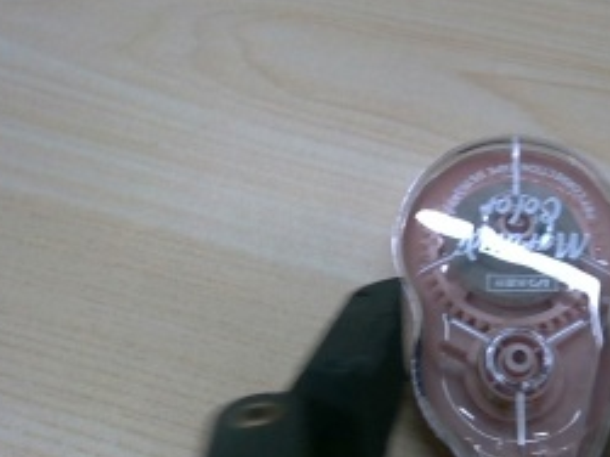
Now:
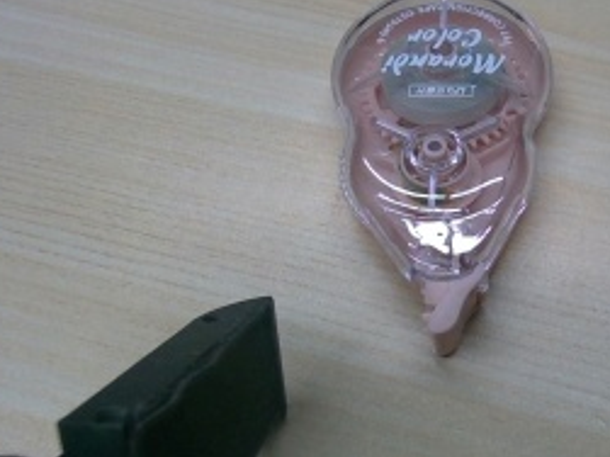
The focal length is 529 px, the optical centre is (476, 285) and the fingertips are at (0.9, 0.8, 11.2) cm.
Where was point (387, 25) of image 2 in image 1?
[455, 190]
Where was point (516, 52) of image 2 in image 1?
[600, 228]
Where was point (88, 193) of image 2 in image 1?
[128, 374]
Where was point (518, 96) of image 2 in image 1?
[604, 283]
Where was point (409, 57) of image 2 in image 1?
[483, 235]
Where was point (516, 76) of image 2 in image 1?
[600, 259]
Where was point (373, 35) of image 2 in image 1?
[440, 199]
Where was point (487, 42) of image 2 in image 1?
[567, 216]
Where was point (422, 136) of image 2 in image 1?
[505, 344]
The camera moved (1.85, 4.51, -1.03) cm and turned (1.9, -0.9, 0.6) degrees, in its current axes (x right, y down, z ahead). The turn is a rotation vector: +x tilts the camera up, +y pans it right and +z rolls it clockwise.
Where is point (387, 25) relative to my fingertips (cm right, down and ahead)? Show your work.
In image 1: (455, 190)
Lens distortion: small
Without the rotation = (455, 190) rotated by (-1.9, 0.9, -0.6) degrees = (463, 208)
Shift in y = 208 - 25 = 183 px
Pixels from centre = 208 - 285 = -77 px
Depth = (focal length * move down - pixels from centre * move ahead) / shift = (529 * 4.51 - (-77) * (-1.03)) / 183 = (2385.79 - 79.31) / 183 = 2306.48 / 183 = 12.6 cm
Right of the camera = (x - centre x) * depth / focal length = (387 - 476) * 12.6 / 529 = -2.1 cm
Down from the camera = (y - centre y) * depth / focal length = (25 - 285) * 12.6 / 529 = -6.2 cm
From the fingertips = (right, down, depth) - fingertips = (-2.1, -6.2, 12.6) - (0.9, 0.8, 11.2) = (-3.0, -7.0, 1.4) cm
If I closed now, would that point be between the fingertips? no
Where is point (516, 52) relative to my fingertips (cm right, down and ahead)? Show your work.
In image 1: (600, 228)
Lens distortion: small
Without the rotation = (600, 228) rotated by (-1.9, 0.9, -0.6) degrees = (608, 244)
Shift in y = 244 - 52 = 192 px
Pixels from centre = 244 - 285 = -41 px
Depth = (focal length * move down - pixels from centre * move ahead) / shift = (529 * 4.51 - (-41) * (-1.03)) / 192 = (2385.79 - 42.23) / 192 = 2343.56 / 192 = 12.2 cm
Right of the camera = (x - centre x) * depth / focal length = (516 - 476) * 12.2 / 529 = 0.9 cm
Down from the camera = (y - centre y) * depth / focal length = (52 - 285) * 12.2 / 529 = -5.4 cm
From the fingertips = (right, down, depth) - fingertips = (0.9, -5.4, 12.2) - (0.9, 0.8, 11.2) = (0.0, -6.2, 1.0) cm
If I closed now, would that point be between the fingertips? no
